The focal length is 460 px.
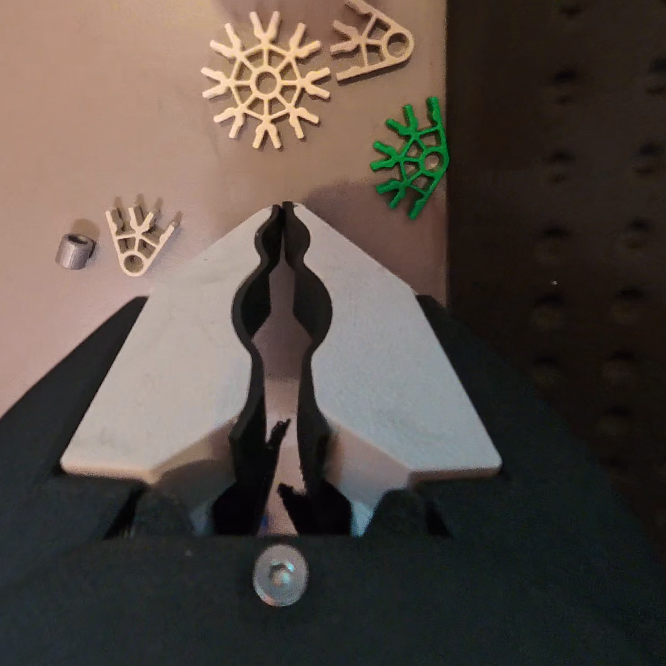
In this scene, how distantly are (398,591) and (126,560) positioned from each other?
29 millimetres

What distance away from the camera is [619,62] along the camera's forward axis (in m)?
0.118

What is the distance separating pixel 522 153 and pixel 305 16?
0.242 ft

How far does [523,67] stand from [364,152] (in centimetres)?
4.9

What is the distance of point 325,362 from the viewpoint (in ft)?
0.268

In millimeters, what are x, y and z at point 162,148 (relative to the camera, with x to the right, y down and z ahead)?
(-55, -60, 133)

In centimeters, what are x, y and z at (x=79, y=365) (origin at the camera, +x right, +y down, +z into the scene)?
(-4.4, 0.5, 7.7)

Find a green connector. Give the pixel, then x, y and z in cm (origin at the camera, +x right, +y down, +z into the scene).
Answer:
[413, 160], at (2.4, -5.5, 13.8)

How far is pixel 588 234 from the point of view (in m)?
0.140

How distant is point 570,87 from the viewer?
12.0 centimetres

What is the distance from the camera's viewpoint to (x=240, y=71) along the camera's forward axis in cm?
12.4

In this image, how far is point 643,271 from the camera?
0.147m

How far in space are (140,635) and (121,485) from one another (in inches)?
0.78

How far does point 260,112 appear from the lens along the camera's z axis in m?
0.132

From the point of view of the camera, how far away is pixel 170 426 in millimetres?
70
